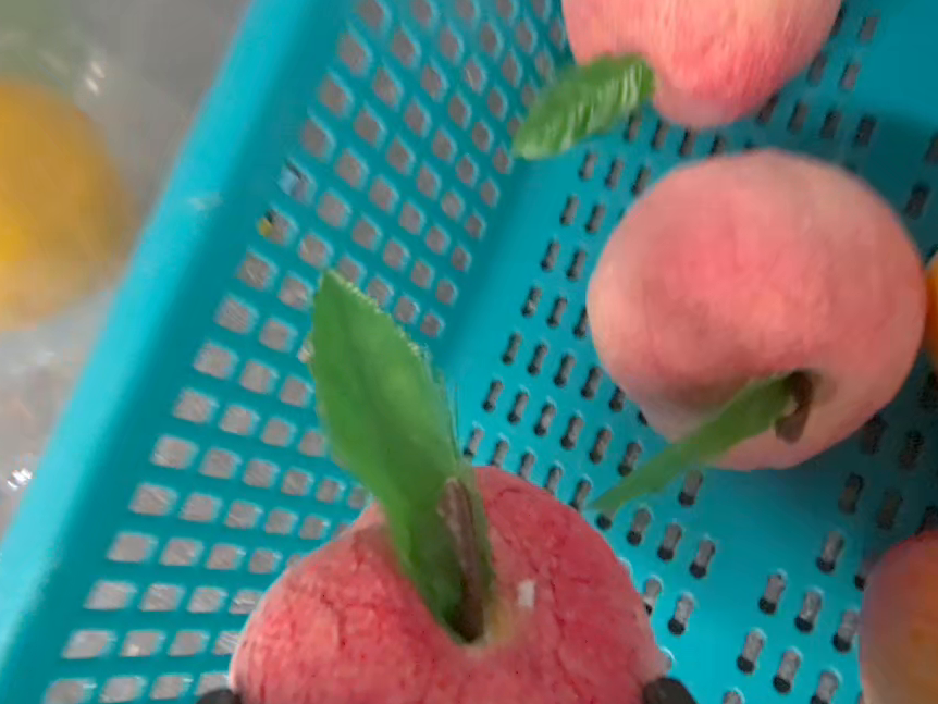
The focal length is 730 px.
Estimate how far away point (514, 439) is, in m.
0.226
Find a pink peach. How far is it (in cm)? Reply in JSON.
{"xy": [755, 278], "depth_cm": 14.6}
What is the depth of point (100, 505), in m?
0.154
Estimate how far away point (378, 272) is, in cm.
19.9
